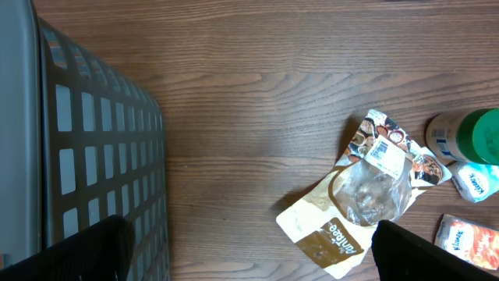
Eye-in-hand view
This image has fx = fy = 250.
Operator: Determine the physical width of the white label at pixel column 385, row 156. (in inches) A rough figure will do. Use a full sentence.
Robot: The estimated width of the white label at pixel column 385, row 156 is 2 in.
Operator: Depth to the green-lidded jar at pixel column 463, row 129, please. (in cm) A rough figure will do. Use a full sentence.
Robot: In camera coordinates, the green-lidded jar at pixel column 463, row 129 has a depth of 29 cm.
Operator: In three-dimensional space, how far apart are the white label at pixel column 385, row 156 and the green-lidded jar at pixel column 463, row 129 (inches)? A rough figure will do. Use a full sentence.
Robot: Measured in 3D, the distance from the white label at pixel column 385, row 156 to the green-lidded jar at pixel column 463, row 129 is 3 in.
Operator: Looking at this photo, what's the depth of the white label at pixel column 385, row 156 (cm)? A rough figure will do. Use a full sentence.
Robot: The z-distance from the camera to the white label at pixel column 385, row 156 is 32 cm.
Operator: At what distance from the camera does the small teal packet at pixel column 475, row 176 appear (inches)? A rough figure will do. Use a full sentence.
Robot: In this image, the depth of the small teal packet at pixel column 475, row 176 is roughly 13 in.
